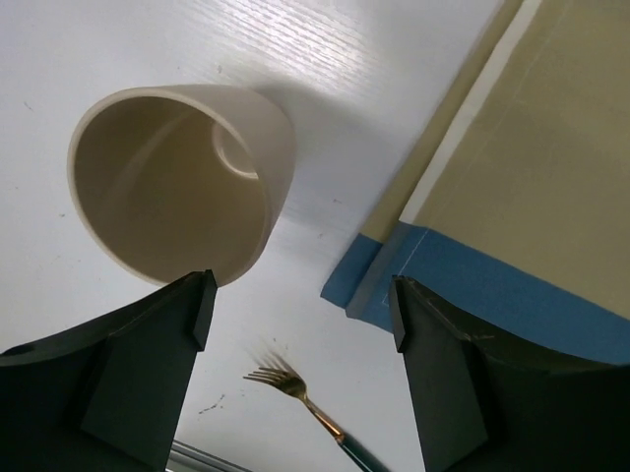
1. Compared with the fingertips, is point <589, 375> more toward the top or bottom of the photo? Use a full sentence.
Point <589, 375> is closer to the bottom edge than the fingertips.
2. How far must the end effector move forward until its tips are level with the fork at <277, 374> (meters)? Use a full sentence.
Along the tool axis, the fork at <277, 374> sits beyond the tool tip by 0.032m.
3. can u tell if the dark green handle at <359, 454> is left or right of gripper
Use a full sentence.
In the photo, the dark green handle at <359, 454> is found to the right of the gripper.
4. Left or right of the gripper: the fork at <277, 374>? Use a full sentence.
To bring the tool in line with the fork at <277, 374>, nudge it left.
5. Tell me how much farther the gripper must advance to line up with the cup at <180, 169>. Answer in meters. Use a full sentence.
The approach depth from the fingertips to the cup at <180, 169> is about 0.081m.
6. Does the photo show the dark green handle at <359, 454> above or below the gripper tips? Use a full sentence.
In the photo, the dark green handle at <359, 454> is below the gripper tips.
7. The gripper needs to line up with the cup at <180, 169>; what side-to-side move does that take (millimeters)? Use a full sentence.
The arm's lateral step to align the jaws with the cup at <180, 169> is 68mm left.
